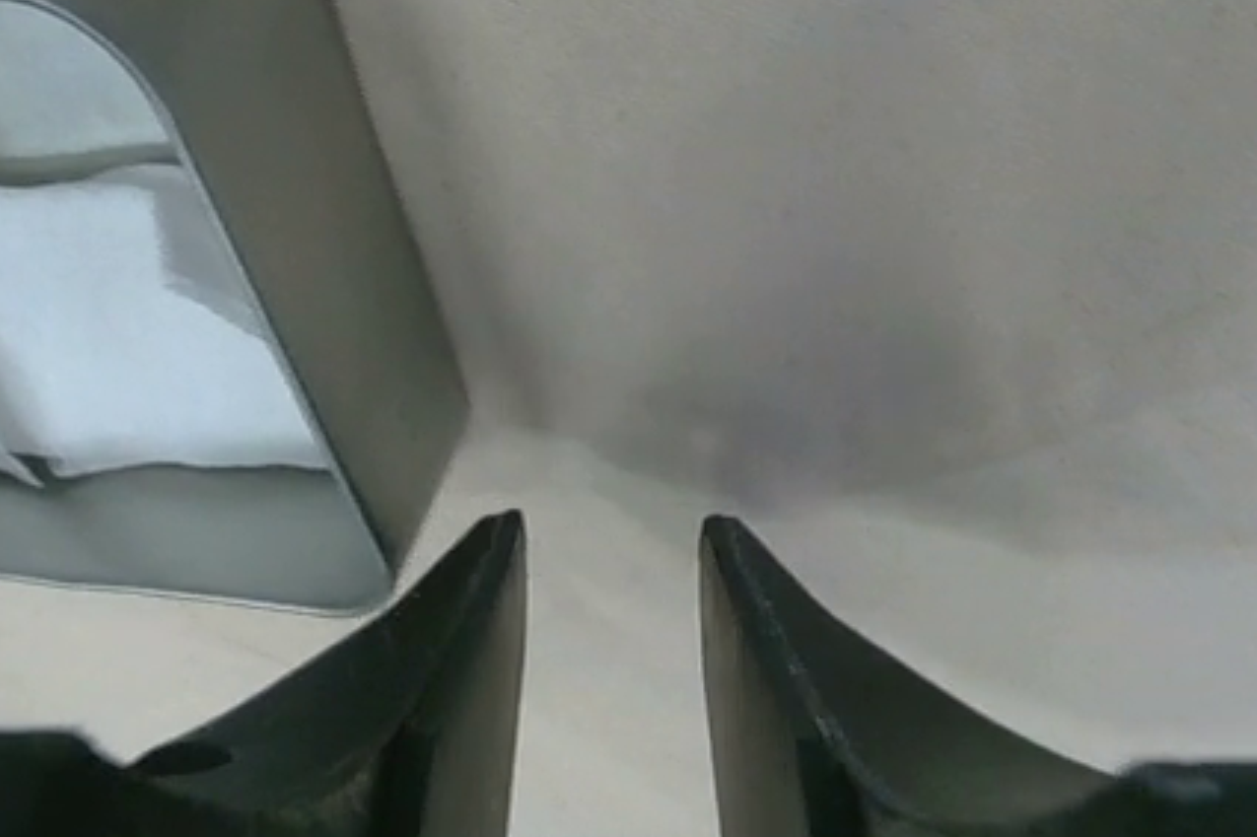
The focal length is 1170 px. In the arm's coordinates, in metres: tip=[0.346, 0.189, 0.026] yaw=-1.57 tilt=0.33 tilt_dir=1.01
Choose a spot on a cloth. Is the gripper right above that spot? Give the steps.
Cloth: at (962, 116)
Where the gripper would land: (639, 470)
Error right in the image ≈ 0.033 m
Error up in the image ≈ 0.057 m
Image right, in the arm's axes = (cos(yaw), sin(yaw)) = (cos(-1.57), sin(-1.57)) = (0.001, -1.000)
Image up, in the arm's axes = (-sin(yaw), cos(yaw)) = (1.000, 0.001)
Move = error right × image right + error up × image up = 0.033 × (0.001, -1.000) + 0.057 × (1.000, 0.001) = (0.057, -0.033) m
New position = tip + move = (0.346, 0.189) + (0.057, -0.033) = (0.403, 0.156) m
Length of the move = √(0.057² + (-0.033)²) = 0.066 m
Lined up (within 0.02 m)? 0.066 ≥ 0.02, so no
